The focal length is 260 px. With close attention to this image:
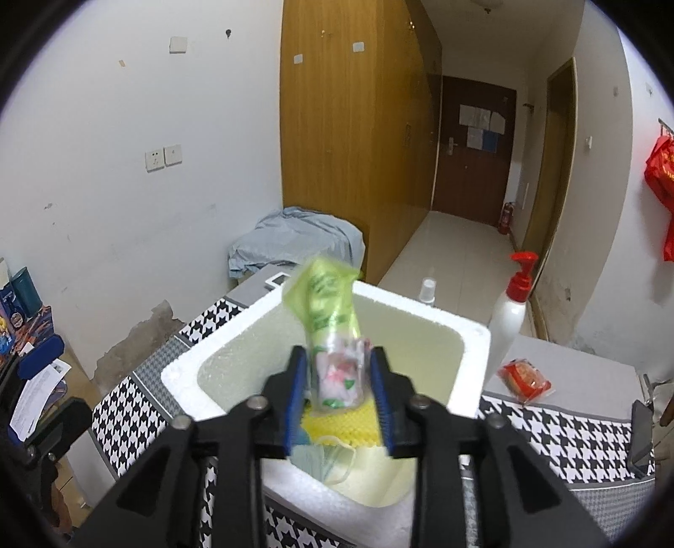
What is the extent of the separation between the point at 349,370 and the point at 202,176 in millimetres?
1199

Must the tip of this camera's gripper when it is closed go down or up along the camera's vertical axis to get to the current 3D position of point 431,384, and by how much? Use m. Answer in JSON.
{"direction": "down", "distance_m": 0.044}

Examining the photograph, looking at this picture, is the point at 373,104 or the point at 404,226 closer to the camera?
the point at 373,104

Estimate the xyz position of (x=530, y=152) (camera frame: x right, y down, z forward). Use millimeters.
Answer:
(2265, -1572, 2082)

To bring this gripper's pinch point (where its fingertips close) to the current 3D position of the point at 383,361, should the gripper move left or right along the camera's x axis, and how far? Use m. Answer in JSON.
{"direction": "right", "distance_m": 0.019}

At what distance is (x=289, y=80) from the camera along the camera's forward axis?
1099 millimetres

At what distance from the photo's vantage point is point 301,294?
0.389ft

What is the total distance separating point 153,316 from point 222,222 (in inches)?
22.42

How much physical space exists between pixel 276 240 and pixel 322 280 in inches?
47.31

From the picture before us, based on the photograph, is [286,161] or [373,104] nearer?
[373,104]

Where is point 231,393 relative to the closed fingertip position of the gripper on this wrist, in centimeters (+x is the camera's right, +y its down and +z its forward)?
(-8.2, 4.5, 4.4)

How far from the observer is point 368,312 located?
220 mm

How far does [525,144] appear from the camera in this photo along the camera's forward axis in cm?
226.6

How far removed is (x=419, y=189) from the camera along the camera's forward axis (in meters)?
2.44

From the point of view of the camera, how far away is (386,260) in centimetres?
192.1

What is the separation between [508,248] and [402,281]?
67.24 inches

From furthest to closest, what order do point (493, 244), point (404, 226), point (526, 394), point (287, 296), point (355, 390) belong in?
1. point (493, 244)
2. point (404, 226)
3. point (526, 394)
4. point (287, 296)
5. point (355, 390)

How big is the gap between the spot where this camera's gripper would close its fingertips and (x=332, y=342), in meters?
0.03

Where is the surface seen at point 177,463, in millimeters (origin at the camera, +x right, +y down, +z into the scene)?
(-42, 47, 46)

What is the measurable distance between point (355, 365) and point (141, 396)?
0.36 meters

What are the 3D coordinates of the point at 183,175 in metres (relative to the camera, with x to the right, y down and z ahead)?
(-0.660, -0.476, 0.886)

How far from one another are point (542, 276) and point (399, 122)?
155.6 cm

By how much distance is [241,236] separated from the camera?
1.33 m

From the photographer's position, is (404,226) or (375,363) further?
(404,226)

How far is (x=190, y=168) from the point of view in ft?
2.98

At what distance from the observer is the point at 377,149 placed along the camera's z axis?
1187mm

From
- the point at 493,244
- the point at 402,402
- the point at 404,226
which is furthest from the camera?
the point at 493,244
